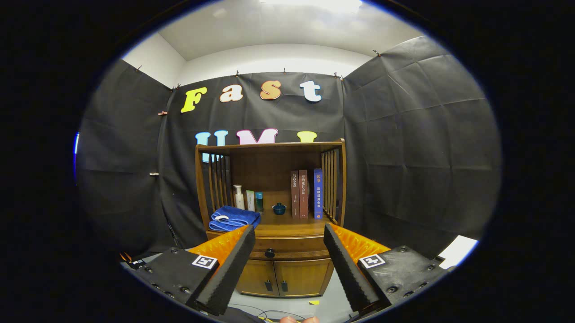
- Give me the range from the camera to the small dark lidded cup at 279,208. Answer in meters. Round it.
- Somewhere near 0.72 m.
- Can you tell how far the spot at pixel 308,159 is from the camera, in meters? Round it.
- Maybe 0.84 m.
- Which one is less deep in the scene, the folded blue towel at 233,218 or the wooden cabinet at 274,251?
- Should be the wooden cabinet.
- How far does the camera sit from the spot at pixel 321,81, in meters? Round it.
- About 1.30 m.
- distance camera the spot at pixel 290,76
Answer in meters. Round it.
- Close to 1.28 m.
- How far does the wooden cabinet at 274,251 sit from the folded blue towel at 233,218, in meters? Round it.
- Close to 0.22 m.
- please estimate depth for the spot at pixel 174,190
Answer in meters. Round it.
- I'd estimate 1.07 m.
